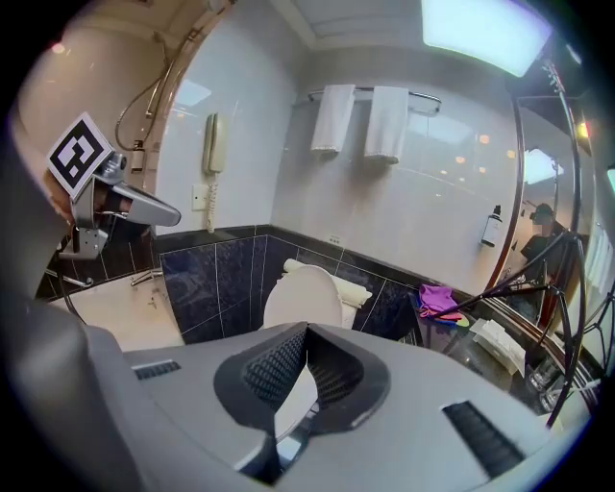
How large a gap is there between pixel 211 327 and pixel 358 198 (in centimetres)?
99.0

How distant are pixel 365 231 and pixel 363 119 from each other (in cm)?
51.2

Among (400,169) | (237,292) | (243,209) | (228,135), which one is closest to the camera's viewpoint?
(228,135)

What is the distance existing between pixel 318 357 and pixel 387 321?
716 millimetres

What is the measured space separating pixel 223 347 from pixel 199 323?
78.0 cm

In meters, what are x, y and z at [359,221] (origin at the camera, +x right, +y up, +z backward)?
(0.225, 0.129, -0.607)

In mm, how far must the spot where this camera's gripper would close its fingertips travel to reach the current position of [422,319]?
522

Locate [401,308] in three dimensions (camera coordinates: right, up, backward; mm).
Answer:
(434, -272, -584)

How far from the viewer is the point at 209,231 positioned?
1.552 ft

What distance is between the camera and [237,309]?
82.0 cm

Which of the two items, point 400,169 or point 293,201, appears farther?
point 293,201

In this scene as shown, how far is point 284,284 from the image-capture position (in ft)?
1.952

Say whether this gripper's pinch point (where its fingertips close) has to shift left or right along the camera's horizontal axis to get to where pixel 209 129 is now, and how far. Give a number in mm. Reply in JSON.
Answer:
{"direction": "left", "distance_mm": 325}

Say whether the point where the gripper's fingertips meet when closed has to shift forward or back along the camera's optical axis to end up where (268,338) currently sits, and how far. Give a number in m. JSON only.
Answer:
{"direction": "back", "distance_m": 0.028}

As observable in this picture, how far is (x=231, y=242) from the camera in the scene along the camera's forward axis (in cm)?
63.9

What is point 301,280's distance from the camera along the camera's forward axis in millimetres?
573

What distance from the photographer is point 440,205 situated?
441 mm

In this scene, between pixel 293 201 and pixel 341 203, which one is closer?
pixel 341 203

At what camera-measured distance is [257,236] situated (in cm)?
78.4

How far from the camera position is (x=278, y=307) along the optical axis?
60.9 cm

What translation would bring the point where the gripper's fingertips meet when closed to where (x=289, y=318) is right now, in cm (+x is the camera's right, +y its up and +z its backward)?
(-7.4, -24.1, -48.5)

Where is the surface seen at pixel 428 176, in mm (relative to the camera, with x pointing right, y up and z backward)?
(474, 296, -440)

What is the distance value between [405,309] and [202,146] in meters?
1.023

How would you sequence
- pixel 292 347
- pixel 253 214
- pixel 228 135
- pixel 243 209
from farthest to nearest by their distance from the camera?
1. pixel 253 214
2. pixel 243 209
3. pixel 228 135
4. pixel 292 347

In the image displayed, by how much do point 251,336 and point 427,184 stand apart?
2.308 feet

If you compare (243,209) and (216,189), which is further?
(243,209)

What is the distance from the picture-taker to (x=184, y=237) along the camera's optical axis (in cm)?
43.0
